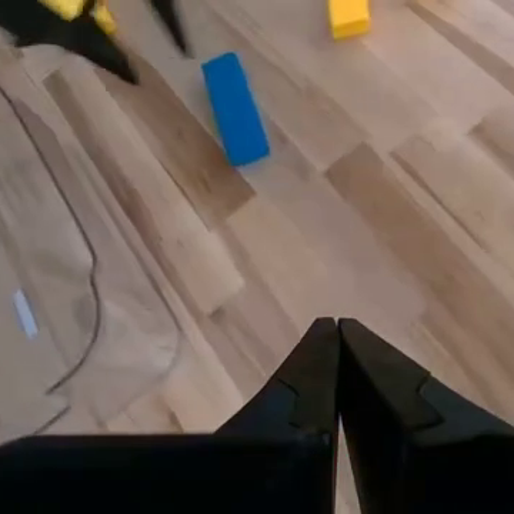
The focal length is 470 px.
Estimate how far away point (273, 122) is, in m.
0.349
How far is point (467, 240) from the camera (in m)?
0.293
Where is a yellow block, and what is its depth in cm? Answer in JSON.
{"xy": [356, 27], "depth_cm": 34.8}
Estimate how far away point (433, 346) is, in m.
0.280
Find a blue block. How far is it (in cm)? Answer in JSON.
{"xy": [239, 122], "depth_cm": 33.9}
